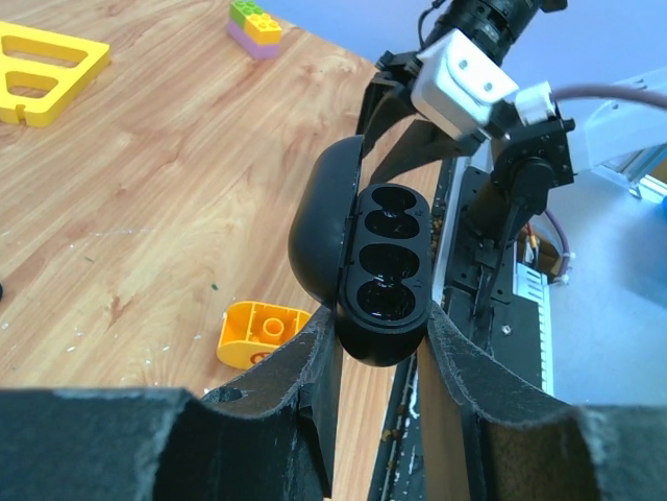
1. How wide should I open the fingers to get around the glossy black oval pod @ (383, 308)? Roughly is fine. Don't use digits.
Two centimetres.
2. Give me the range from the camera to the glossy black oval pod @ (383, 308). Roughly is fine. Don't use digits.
Twelve centimetres.
